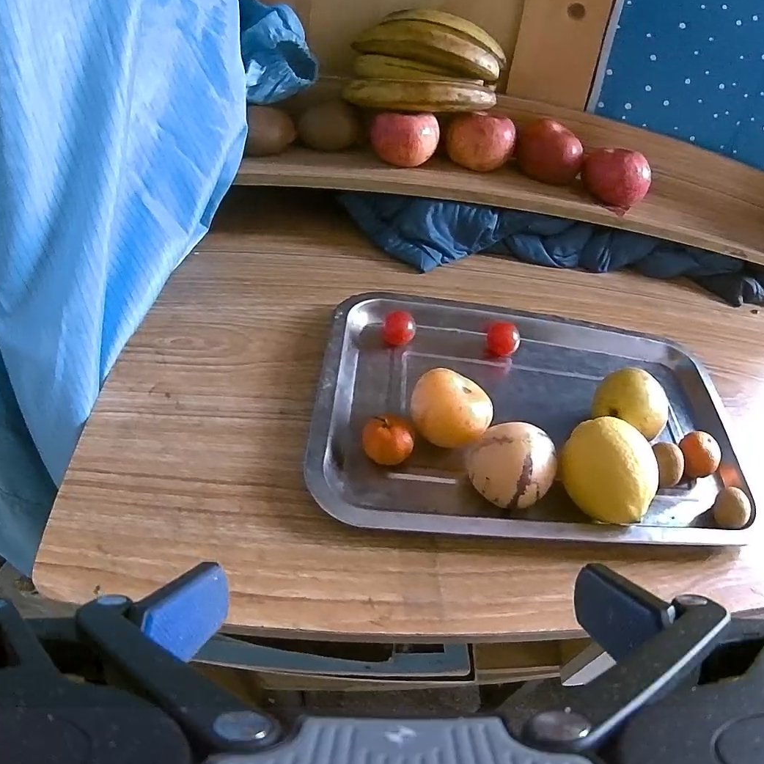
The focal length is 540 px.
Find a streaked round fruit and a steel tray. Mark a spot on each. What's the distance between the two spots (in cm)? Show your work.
Streaked round fruit: pixel (512, 465), depth ~ 27.9 cm
Steel tray: pixel (335, 474), depth ~ 30.1 cm
Difference in the image plane ~ 9.5 cm
Depth difference = 30.1 - 27.9 = 2.2 cm
Straight-line distance = sqrt(difference in the image plane**2 + depth difference**2) = sqrt(9.5**2 + 2.2**2) = 9.8 cm
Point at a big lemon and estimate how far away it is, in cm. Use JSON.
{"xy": [610, 468], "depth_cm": 27.6}
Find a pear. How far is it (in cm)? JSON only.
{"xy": [632, 402], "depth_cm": 31.1}
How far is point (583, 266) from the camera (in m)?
0.507
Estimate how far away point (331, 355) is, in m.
0.348
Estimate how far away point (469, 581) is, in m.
0.272
